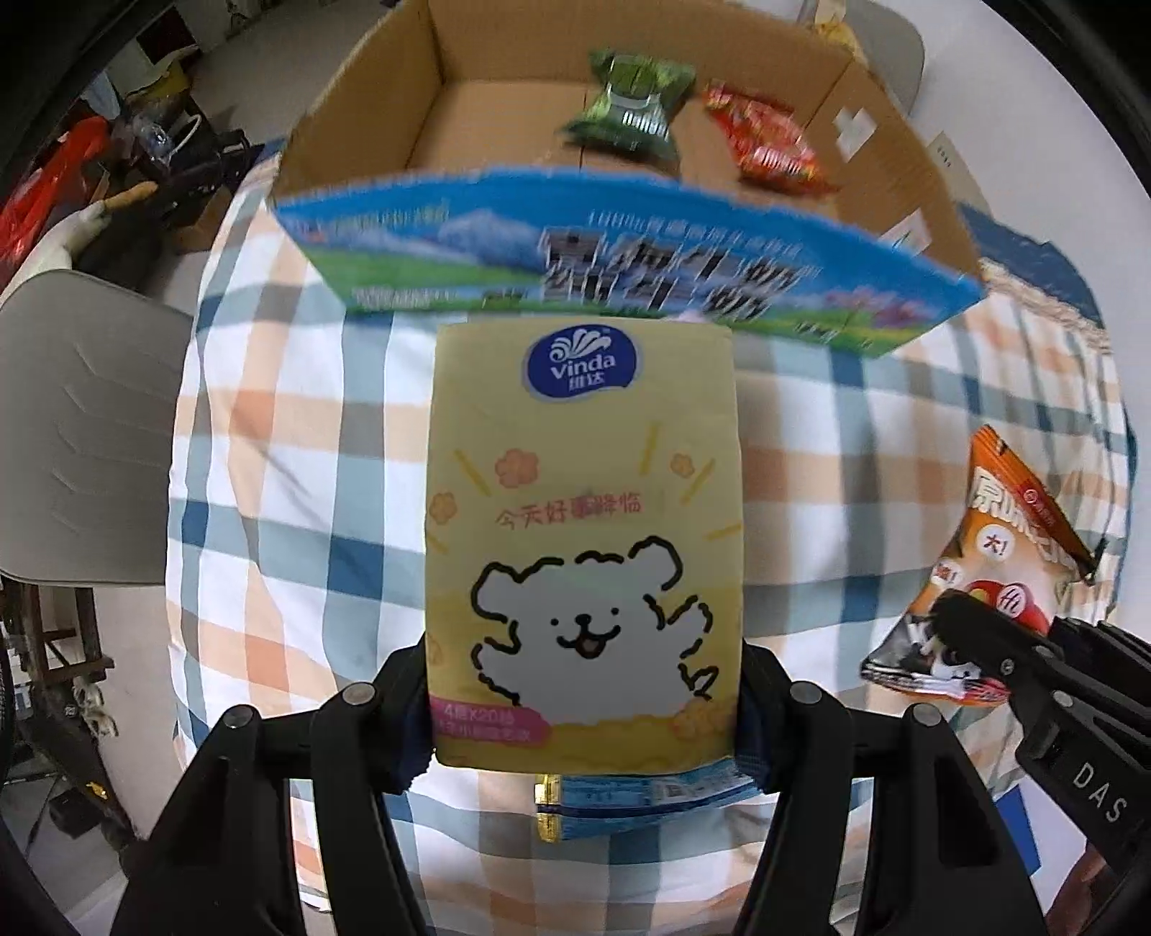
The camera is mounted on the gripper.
What displacement of the yellow Vinda tissue pack @ x=585, y=528, in camera-frame left/right, up/down and forward/back, would make it coincide with the green packet @ x=629, y=115?
Answer:
0.032 metres to the right / 0.249 metres up / 0.128 metres forward
Is the 0.036 metres finger gap too small to fit the yellow Vinda tissue pack?
Answer:
yep
